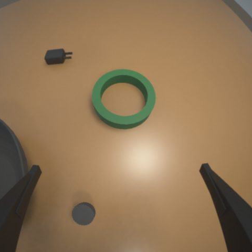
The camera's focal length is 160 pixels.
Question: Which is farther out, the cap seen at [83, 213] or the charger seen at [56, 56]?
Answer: the charger

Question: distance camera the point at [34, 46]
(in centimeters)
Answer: roughly 29.8 cm

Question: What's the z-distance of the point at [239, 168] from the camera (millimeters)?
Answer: roughly 240 mm

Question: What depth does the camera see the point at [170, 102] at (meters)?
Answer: roughly 0.272 m

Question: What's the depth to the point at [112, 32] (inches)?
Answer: roughly 12.7 in

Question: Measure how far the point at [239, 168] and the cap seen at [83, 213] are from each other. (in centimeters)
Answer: roughly 28.9 cm

